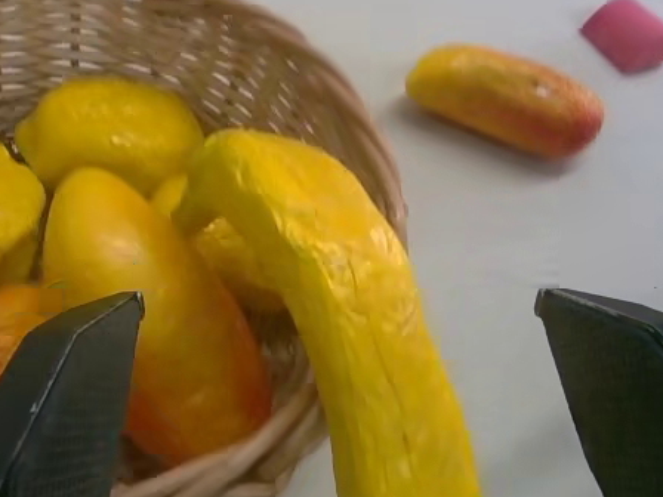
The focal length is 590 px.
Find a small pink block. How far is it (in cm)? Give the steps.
Pixel: (631, 33)
Endpoints: (600, 8), (662, 63)
Size in pixels = √((662 − 600)² + (63 − 8)²) = 83 px
True size ≈ 6.2 cm
Depth = focal length × true size ÷ size in pixels = 590 × 6.2 ÷ 83 = 44.1 cm
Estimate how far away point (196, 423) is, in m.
0.160
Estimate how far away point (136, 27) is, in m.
0.247
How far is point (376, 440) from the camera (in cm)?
12.0
